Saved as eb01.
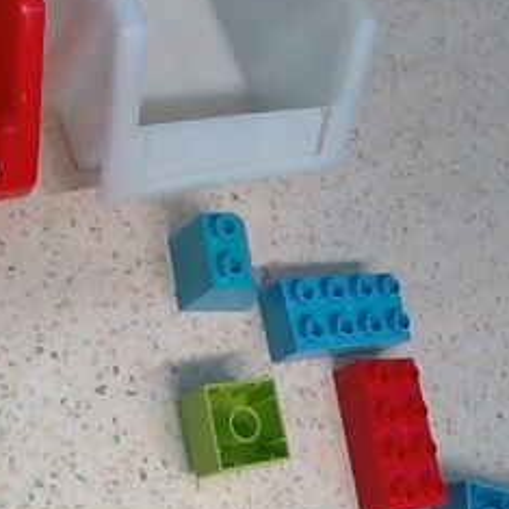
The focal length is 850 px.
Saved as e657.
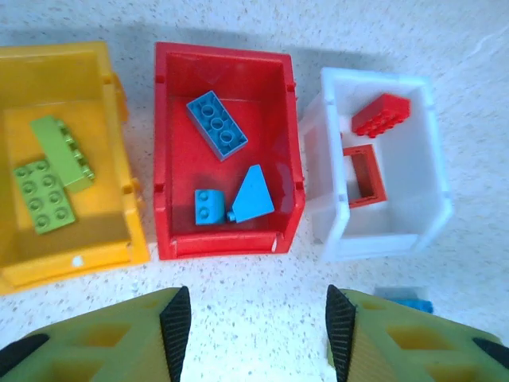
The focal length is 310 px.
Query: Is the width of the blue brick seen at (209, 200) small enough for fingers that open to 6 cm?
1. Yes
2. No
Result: 1
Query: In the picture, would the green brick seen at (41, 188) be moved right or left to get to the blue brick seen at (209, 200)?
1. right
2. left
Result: 1
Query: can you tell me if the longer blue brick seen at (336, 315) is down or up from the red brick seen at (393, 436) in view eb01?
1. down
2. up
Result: 2
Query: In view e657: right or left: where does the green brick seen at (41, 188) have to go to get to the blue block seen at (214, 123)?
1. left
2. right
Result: 2
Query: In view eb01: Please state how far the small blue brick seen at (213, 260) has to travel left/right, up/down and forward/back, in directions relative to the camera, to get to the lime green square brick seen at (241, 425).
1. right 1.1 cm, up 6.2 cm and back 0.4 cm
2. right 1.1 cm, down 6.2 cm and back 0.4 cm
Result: 2
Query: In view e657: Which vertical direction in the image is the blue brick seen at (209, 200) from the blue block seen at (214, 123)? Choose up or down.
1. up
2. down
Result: 2
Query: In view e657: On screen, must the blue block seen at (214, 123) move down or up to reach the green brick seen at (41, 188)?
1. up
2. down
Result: 2
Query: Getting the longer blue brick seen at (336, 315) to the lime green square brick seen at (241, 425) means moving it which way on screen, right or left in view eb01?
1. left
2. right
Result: 1
